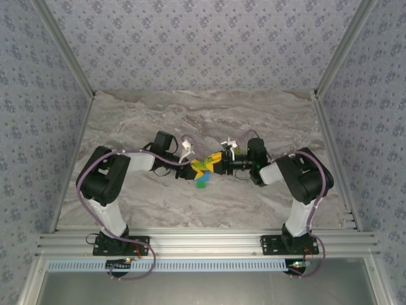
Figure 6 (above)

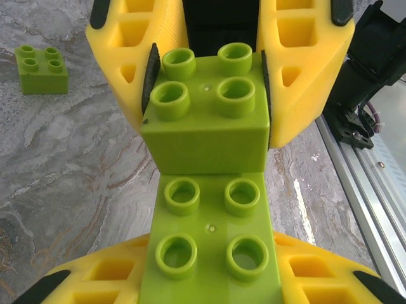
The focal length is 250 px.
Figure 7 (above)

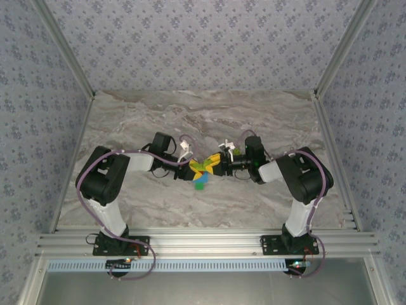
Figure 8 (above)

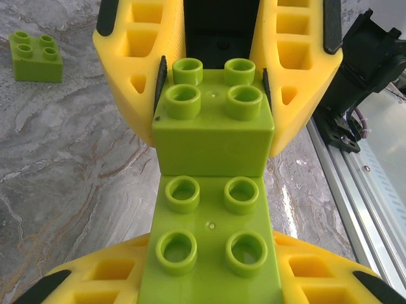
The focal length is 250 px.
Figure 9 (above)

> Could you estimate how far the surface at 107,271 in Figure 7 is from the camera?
About 0.071 meters
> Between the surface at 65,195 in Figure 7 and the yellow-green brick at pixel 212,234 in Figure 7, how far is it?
About 0.130 meters
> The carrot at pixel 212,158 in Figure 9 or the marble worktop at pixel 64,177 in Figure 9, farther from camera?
The marble worktop
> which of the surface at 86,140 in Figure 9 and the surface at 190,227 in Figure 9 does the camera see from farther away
The surface at 86,140 in Figure 9
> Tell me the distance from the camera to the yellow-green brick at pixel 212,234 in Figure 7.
About 0.063 meters
